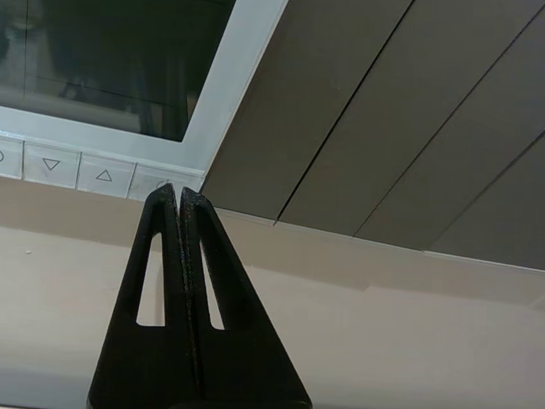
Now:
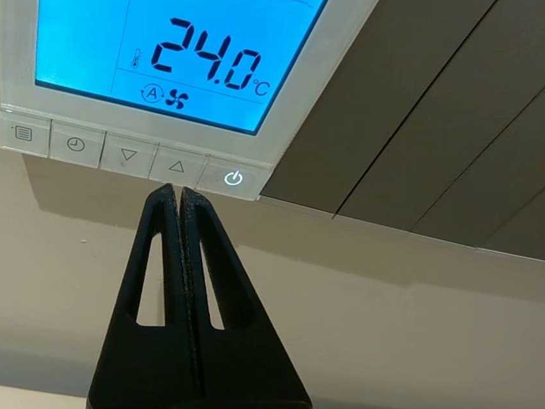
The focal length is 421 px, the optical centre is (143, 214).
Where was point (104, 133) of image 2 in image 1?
[22, 143]
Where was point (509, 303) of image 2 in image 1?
[465, 304]
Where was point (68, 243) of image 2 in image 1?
[12, 255]
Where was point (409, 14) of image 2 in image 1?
[327, 13]
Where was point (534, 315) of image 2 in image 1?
[491, 315]
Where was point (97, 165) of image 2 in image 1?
[21, 176]
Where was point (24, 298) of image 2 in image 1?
out of view
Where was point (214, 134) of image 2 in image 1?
[138, 142]
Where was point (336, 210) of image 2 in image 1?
[277, 217]
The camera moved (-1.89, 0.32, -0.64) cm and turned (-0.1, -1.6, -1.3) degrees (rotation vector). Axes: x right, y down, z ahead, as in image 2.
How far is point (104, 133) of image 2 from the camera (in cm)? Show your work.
Match in image 1: (22, 143)
Lens distortion: small
Without the rotation = (22, 143) rotated by (0.1, 1.6, 1.3) degrees = (36, 140)
Parallax in x = 36 − 104 = -68 px
Pixels from centre = 36 − 143 = -107 px
Depth = (focal length × move right − pixels from centre × move ahead) / parallax = (421 × (-1.89) − (-107) × (-0.64)) / (-68) = (-795.69 − 68.48) / (-68) = -864.17 / (-68) = 12.7 cm
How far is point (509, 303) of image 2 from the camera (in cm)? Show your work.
Match in image 1: (465, 304)
Lens distortion: small
Without the rotation = (465, 304) rotated by (0.1, 1.6, 1.3) degrees = (482, 313)
Parallax in x = 482 − 509 = -27 px
Pixels from centre = 482 − 143 = 339 px
Depth = (focal length × move right − pixels from centre × move ahead) / parallax = (421 × (-1.89) − 339 × (-0.64)) / (-27) = (-795.69 − (-216.96)) / (-27) = -578.73 / (-27) = 21.4 cm
